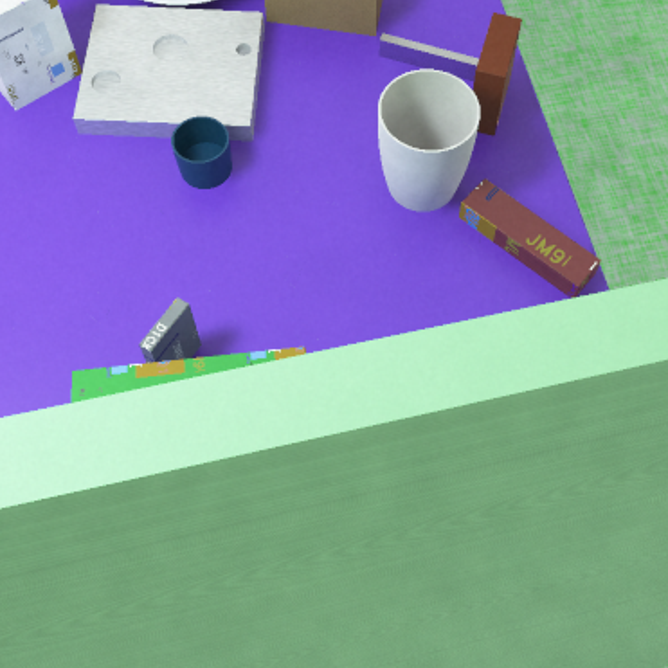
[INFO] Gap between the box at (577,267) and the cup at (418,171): 0.5 inches
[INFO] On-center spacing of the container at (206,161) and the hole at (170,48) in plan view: 4.7 inches
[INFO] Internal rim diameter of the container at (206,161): 1.8 inches
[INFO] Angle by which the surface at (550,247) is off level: 0 deg
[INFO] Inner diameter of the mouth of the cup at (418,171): 3.1 inches
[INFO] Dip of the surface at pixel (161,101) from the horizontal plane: 0 deg
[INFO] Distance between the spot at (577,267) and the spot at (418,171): 6.1 inches
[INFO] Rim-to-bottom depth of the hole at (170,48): 0.2 inches
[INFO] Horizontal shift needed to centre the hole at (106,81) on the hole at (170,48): 2.6 inches
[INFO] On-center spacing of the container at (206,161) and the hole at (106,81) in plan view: 4.6 inches
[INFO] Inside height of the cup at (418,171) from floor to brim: 4.1 inches
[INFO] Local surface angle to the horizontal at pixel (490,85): 90 deg
